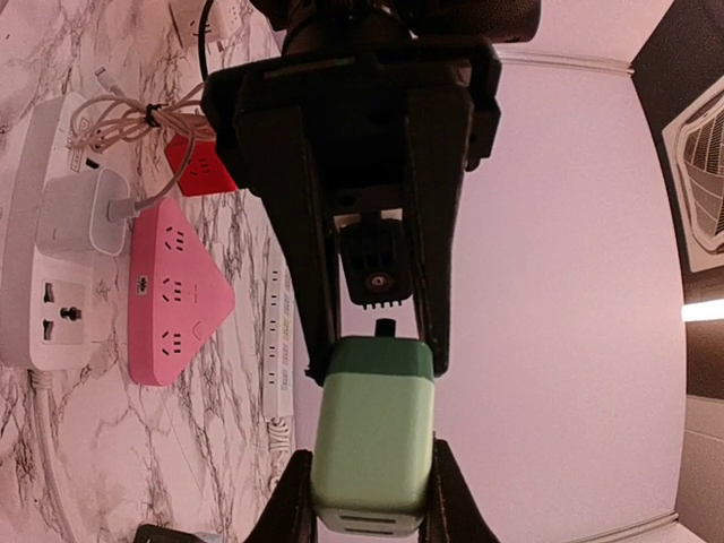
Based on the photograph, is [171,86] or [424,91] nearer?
[424,91]

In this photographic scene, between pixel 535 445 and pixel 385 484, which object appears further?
pixel 535 445

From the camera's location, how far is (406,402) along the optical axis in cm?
8.4

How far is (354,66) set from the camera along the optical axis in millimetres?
107

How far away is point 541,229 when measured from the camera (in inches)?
31.35

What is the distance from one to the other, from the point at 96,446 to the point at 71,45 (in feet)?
0.92

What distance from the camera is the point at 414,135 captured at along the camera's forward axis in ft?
0.33

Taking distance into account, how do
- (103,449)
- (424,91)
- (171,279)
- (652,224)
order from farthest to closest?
1. (652,224)
2. (171,279)
3. (103,449)
4. (424,91)

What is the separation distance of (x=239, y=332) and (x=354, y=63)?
0.46m

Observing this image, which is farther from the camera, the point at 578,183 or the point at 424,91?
the point at 578,183

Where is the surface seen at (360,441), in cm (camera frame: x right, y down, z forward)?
(0.2, 3.7, 7.8)

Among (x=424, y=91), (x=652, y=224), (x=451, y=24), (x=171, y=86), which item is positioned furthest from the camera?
(x=652, y=224)

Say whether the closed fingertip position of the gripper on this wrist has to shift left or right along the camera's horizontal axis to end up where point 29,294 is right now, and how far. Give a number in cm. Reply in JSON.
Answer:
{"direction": "left", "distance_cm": 16.2}

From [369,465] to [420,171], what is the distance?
7.2 cm

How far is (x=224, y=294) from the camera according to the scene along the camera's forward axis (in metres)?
0.36

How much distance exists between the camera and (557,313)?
2.498 feet

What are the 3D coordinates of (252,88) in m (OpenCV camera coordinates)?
(-0.031, -0.055, 0.108)

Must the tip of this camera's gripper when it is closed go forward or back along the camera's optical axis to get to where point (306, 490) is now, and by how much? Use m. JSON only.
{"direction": "back", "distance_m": 0.018}

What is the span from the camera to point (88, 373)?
8.61 inches

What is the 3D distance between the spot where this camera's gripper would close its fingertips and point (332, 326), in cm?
3.8

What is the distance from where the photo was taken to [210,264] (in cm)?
34.3

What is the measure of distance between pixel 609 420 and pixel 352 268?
2.747 ft

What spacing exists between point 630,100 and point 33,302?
4.054ft

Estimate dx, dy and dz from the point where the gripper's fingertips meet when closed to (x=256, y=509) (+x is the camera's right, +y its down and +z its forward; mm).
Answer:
(-143, 302, 394)

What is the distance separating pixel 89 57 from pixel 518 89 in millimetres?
937

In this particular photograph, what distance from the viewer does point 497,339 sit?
2.517 ft

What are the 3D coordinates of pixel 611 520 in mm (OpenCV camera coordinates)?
(614, 598, 649)
